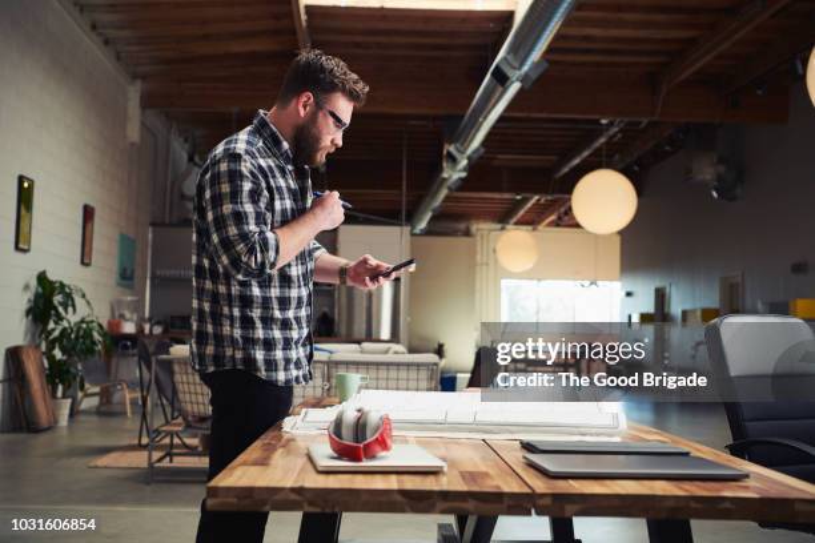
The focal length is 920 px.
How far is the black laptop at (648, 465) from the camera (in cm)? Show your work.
Edge pixels: (531, 466), (741, 469)
Physical size ≈ 26.7 cm
Apparent size = √((741 - 531)² + (469 - 466)²) = 210 px
Distance from the camera = focal length · physical size / apparent size = 920 · 26.7 / 210 = 117.0 cm
